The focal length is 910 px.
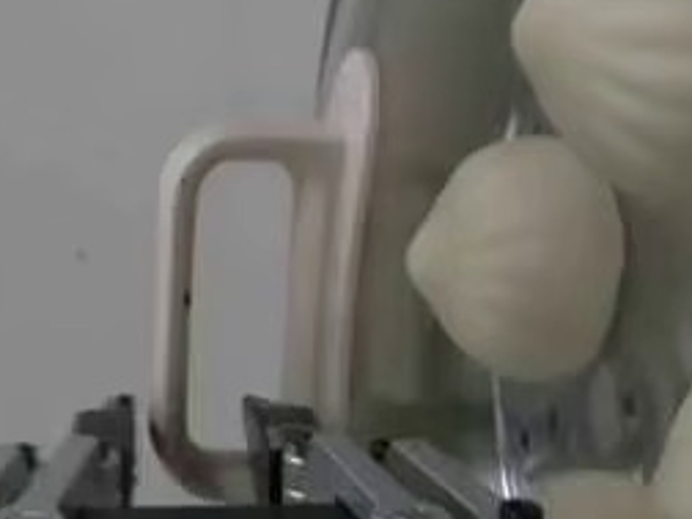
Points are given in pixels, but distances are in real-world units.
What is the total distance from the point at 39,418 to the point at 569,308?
0.37 metres

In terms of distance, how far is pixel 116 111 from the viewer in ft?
1.64

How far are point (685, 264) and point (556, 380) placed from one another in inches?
2.41

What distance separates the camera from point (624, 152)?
214mm

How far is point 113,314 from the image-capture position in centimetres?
52.7

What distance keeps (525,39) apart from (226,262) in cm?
33.7

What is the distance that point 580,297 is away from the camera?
0.27 m

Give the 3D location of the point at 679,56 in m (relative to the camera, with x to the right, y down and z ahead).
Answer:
(0.065, -0.041, 0.196)

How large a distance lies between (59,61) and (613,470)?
35.6cm

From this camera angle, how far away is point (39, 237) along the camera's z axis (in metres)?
0.51

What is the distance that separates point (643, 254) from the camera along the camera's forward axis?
0.27 meters

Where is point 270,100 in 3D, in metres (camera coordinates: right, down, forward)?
(-0.044, -0.091, 0.515)

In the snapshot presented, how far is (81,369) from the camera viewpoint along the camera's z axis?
531 millimetres

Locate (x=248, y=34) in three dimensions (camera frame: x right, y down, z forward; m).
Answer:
(-0.055, -0.127, 0.503)

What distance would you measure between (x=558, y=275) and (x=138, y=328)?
0.32 metres

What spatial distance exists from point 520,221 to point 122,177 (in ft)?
0.96

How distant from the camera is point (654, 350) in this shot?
26.6 cm

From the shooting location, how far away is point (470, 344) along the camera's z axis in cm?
29.0
